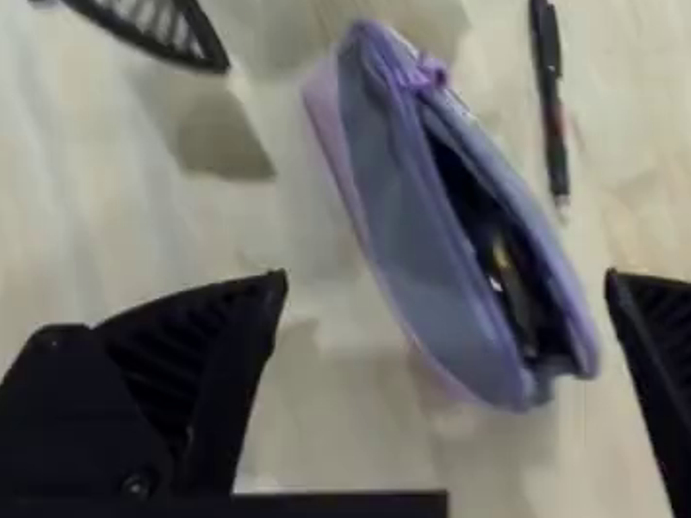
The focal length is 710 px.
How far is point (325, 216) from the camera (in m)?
0.405
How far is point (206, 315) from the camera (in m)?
0.158
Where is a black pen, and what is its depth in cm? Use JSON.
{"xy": [544, 30], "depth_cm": 42.9}
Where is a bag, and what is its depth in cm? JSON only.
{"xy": [480, 286], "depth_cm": 31.9}
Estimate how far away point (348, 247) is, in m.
0.405
